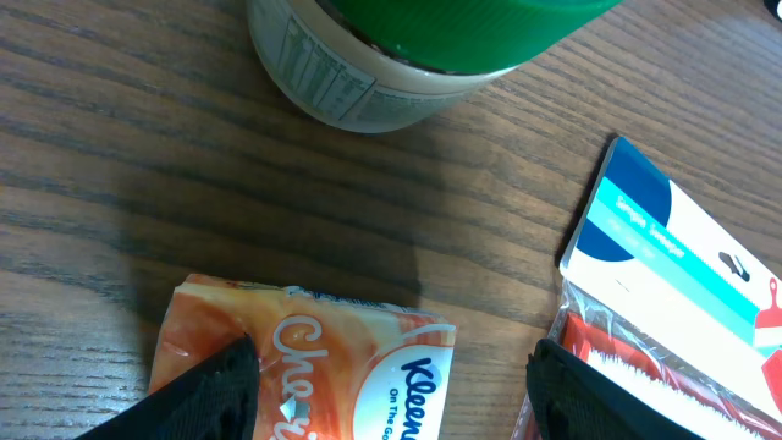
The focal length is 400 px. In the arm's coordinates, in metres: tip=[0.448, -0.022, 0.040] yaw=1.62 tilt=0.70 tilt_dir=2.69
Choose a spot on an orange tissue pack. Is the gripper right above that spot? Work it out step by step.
Orange tissue pack: pixel (348, 367)
Going straight down, the gripper lands at: (381, 356)
Gap right in the image ≈ -0.009 m
Gap up in the image ≈ -0.003 m
Image right, in the arm's axes = (cos(yaw), sin(yaw)) = (cos(1.62), sin(1.62)) = (-0.049, 0.999)
Image up, in the arm's axes = (-sin(yaw), cos(yaw)) = (-0.999, -0.049)
Move = gap right × image right + gap up × image up = -0.009 × (-0.049, 0.999) + (-0.003) × (-0.999, -0.049) = (0.003, -0.009) m
Target = tip + move = (0.448, -0.022) + (0.003, -0.009) = (0.451, -0.031) m
Length of the move = √(0.003² + (-0.009)²) = 0.009 m
Lined up (within 0.02 m)? 0.009 < 0.02, so yes
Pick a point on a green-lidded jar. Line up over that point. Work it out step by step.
Green-lidded jar: pixel (367, 61)
Going straight down, the gripper lands at: (381, 356)
Gap right in the image ≈ -0.016 m
Gap up in the image ≈ 0.059 m
Image right, in the arm's axes = (cos(yaw), sin(yaw)) = (cos(1.62), sin(1.62)) = (-0.049, 0.999)
Image up, in the arm's axes = (-sin(yaw), cos(yaw)) = (-0.999, -0.049)
Move = gap right × image right + gap up × image up = -0.016 × (-0.049, 0.999) + 0.059 × (-0.999, -0.049) = (-0.058, -0.019) m
Target = tip + move = (0.448, -0.022) + (-0.058, -0.019) = (0.390, -0.041) m
Length of the move = √((-0.058)² + (-0.019)²) = 0.061 m
Already lined up (within 0.02 m)? 0.061 ≥ 0.02, so no
